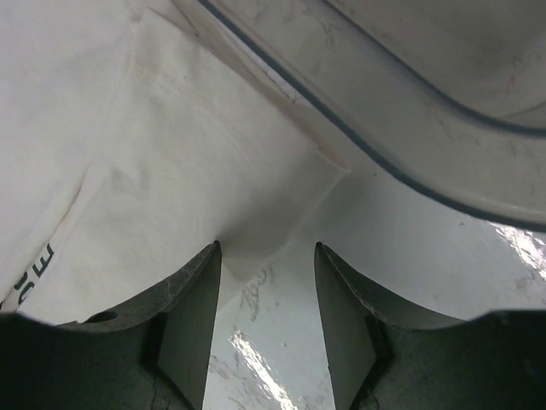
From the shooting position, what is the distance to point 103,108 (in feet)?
0.654

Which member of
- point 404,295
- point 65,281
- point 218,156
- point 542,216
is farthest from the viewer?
point 65,281

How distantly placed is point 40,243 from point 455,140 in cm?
26.7

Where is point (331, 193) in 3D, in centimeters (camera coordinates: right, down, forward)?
(2.7, -0.5, 14.9)

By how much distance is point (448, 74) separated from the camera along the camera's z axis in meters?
0.125

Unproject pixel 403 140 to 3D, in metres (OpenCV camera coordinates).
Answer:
(0.053, -0.026, 0.134)

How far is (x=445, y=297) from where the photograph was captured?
134 millimetres

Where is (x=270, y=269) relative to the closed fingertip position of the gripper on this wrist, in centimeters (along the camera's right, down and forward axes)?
(0.2, 1.1, 1.6)

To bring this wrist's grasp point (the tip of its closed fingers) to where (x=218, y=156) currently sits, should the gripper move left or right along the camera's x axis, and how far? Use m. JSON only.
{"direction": "left", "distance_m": 0.025}

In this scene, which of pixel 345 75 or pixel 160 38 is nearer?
pixel 345 75

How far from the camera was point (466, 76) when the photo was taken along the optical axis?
0.404ft

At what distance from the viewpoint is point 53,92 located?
216 mm

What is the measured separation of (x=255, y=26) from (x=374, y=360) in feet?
0.486

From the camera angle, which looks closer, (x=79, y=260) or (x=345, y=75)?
(x=345, y=75)

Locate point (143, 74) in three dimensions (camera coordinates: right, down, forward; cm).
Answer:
(-6.9, -7.1, 18.0)

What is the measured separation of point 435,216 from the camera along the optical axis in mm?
133

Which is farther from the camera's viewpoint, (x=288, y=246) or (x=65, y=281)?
(x=65, y=281)

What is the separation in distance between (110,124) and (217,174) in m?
0.079

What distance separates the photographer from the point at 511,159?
120mm

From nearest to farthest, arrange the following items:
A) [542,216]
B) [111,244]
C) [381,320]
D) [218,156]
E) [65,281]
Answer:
1. [381,320]
2. [542,216]
3. [218,156]
4. [111,244]
5. [65,281]

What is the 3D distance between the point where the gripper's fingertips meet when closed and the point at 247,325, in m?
0.049

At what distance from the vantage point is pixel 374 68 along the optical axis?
136 mm

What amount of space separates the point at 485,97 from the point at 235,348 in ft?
0.532

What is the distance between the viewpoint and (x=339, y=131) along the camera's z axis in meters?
0.144

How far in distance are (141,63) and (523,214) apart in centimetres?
19.1

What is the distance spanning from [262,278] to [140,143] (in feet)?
0.336

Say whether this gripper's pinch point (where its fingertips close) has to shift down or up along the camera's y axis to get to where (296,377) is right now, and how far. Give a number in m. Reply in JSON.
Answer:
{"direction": "down", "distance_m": 0.065}
